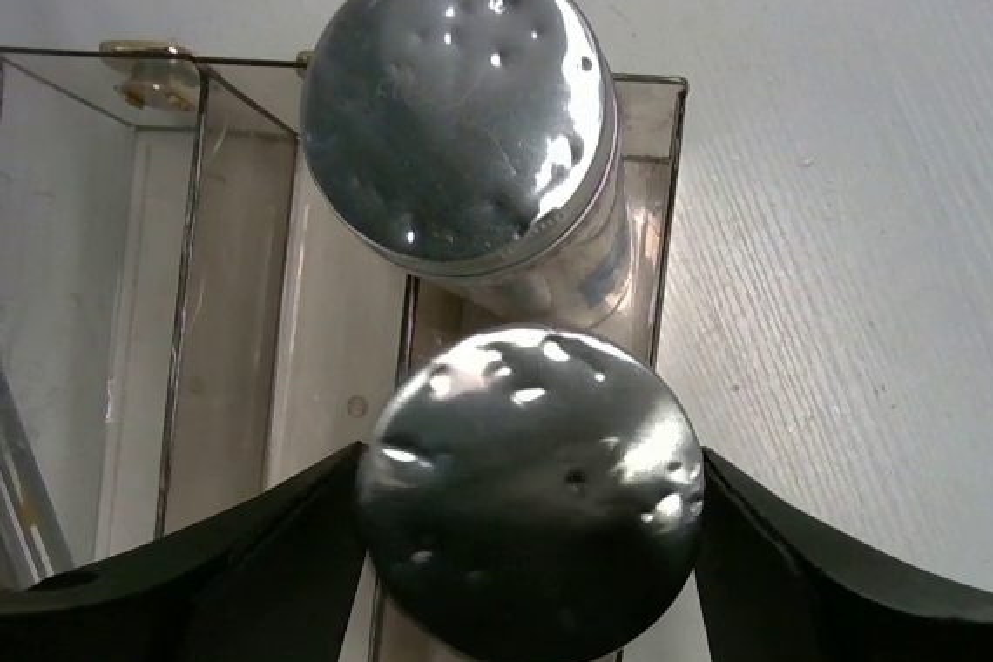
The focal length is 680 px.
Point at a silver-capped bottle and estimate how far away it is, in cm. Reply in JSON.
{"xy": [462, 124], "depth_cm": 11.7}
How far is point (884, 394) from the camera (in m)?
0.254
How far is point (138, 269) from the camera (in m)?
0.294
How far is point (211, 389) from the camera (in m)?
0.252
